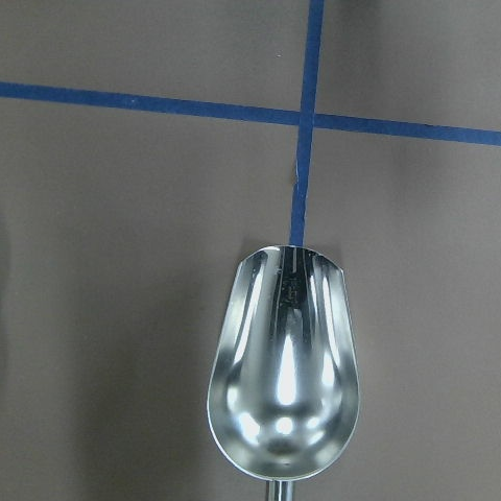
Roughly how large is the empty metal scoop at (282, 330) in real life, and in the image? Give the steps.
True span ≈ 15.4 cm
Endpoints: (282, 246), (282, 480)
Span in the image = 480 - 246 = 234 px
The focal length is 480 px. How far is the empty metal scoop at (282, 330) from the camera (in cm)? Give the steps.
Depth = focal length · true span / span in the image = 480 · 15.4 / 234 = 31.6 cm
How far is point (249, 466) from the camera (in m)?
0.31
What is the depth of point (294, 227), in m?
0.34
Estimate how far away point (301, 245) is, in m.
0.34
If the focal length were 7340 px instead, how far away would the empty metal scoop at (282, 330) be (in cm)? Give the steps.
Depth = focal length · true span / span in the image = 7340 · 15.4 / 234 = 483.1 cm
